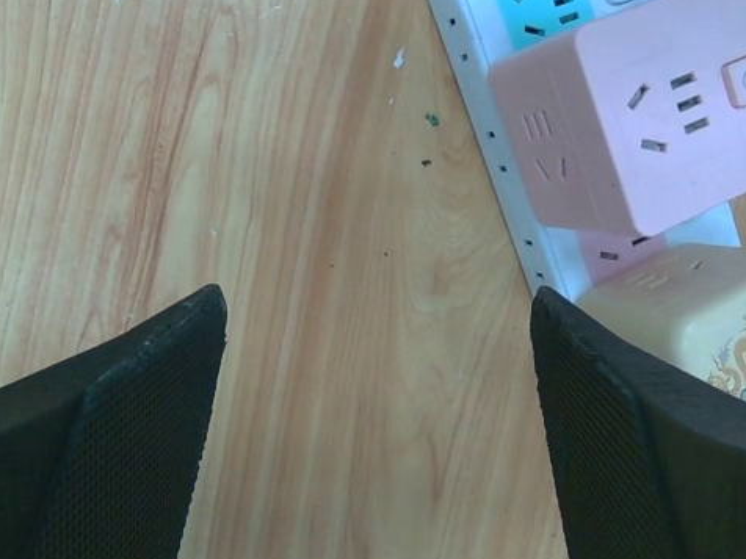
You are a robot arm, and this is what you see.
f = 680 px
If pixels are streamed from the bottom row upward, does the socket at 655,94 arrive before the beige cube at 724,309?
no
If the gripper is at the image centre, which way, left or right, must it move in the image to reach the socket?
right
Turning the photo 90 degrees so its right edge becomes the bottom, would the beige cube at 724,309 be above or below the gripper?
below
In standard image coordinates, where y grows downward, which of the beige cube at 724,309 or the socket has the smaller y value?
the socket
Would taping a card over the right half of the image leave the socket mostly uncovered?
no
